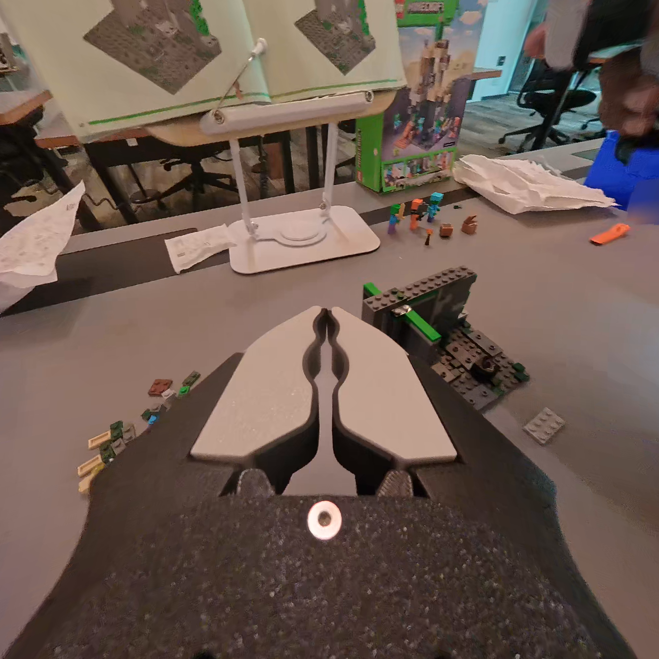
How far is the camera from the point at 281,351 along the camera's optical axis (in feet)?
0.315

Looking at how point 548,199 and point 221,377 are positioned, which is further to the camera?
point 548,199

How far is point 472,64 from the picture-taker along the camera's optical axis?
19.15 inches

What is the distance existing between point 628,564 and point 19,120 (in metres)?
2.039

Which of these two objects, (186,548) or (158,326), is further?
(158,326)

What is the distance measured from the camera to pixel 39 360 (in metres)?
0.287

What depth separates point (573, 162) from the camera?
2.302 feet

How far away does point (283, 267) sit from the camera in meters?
0.393

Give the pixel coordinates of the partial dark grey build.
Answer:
(446, 331)

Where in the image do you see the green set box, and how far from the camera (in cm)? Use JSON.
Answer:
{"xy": [417, 117], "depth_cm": 49.8}

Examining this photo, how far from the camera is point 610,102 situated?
18.1 cm

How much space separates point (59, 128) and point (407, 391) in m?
1.869

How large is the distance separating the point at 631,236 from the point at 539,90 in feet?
11.609

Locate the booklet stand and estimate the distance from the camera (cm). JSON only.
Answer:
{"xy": [303, 242], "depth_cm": 42.2}

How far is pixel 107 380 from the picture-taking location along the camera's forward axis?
0.269 meters

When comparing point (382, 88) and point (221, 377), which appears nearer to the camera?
point (221, 377)

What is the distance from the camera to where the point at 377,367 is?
9.0 cm

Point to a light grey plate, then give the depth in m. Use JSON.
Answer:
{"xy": [543, 425], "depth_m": 0.227}

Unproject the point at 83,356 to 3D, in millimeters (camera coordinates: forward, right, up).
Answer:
(291, -258, -28)

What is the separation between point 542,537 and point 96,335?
39.8 centimetres

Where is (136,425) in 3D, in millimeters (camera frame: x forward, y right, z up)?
(237, -166, -82)
